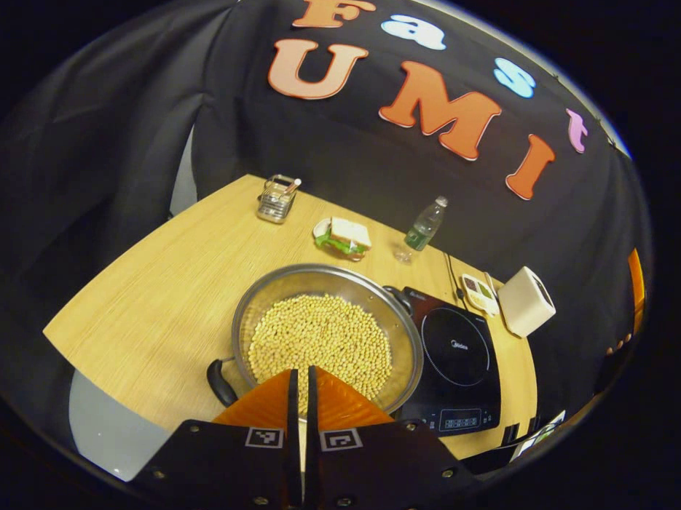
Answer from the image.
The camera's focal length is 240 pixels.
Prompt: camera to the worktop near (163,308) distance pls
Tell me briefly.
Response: Close to 234 mm.

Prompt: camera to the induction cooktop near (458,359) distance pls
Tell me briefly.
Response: Close to 355 mm.

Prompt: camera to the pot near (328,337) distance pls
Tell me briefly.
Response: Close to 308 mm.

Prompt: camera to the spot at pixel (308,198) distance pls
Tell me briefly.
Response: Close to 676 mm.

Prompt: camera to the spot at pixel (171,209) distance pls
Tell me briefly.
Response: Close to 679 mm.

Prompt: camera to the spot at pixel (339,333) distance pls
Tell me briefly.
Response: Close to 320 mm.

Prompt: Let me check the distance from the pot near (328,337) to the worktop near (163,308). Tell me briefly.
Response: Approximately 236 mm.

